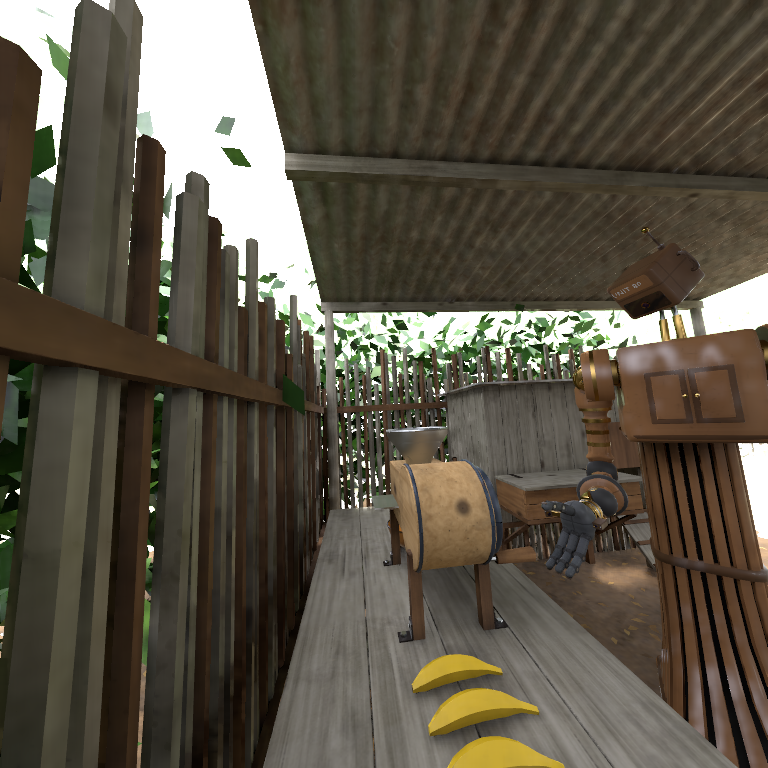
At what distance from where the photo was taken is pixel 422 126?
1021mm

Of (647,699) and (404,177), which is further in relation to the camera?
(404,177)

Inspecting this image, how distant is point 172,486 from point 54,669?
19.7 centimetres

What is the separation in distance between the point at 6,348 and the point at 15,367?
0.92m

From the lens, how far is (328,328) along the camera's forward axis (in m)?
2.18

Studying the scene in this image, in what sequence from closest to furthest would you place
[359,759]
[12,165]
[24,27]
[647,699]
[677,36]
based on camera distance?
1. [12,165]
2. [359,759]
3. [647,699]
4. [677,36]
5. [24,27]

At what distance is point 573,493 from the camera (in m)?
1.37

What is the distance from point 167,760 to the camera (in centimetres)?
36.7

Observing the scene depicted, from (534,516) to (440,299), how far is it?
5.447 ft

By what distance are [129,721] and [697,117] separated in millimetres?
2147

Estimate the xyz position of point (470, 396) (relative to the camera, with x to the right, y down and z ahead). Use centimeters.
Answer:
(57.4, 8.3, 185.4)

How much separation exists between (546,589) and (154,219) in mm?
2698

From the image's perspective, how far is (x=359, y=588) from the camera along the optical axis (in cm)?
73.1

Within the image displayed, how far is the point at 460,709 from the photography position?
1.299 ft

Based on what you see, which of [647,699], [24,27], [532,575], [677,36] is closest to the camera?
[647,699]

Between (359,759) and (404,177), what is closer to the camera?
(359,759)

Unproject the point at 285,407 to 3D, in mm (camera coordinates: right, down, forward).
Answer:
(-388, 93, 1099)

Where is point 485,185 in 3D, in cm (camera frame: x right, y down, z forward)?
(42.7, -83.4, 117.4)

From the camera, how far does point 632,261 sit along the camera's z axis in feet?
6.30

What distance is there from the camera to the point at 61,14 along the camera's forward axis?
1.957ft

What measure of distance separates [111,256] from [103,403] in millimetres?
179

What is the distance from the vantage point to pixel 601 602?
5.851ft

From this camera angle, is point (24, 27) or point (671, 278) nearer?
point (671, 278)
